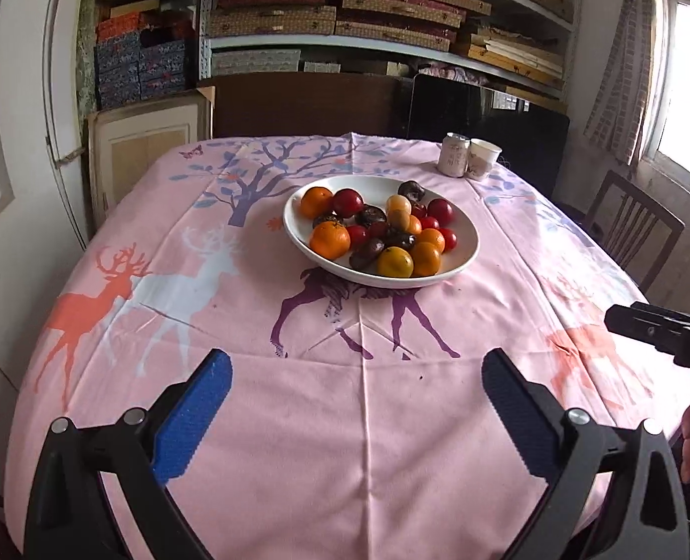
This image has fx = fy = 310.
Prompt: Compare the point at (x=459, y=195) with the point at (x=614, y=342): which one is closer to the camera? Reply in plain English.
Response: From the camera's viewpoint, the closer of the point at (x=459, y=195) and the point at (x=614, y=342) is the point at (x=614, y=342).

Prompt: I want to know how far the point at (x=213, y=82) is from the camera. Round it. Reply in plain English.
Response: The camera depth at the point at (x=213, y=82) is 1.03 m.

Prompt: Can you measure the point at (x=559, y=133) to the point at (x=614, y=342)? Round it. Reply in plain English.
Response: A straight line from the point at (x=559, y=133) to the point at (x=614, y=342) would be 1.53 m long.

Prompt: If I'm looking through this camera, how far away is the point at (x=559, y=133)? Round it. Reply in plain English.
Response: From the lens, the point at (x=559, y=133) is about 1.23 m away.

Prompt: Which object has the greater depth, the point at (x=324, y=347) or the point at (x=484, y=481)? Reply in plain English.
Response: Between the point at (x=324, y=347) and the point at (x=484, y=481), the greater distance from the camera belongs to the point at (x=324, y=347).

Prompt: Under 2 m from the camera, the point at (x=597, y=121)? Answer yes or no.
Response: Yes

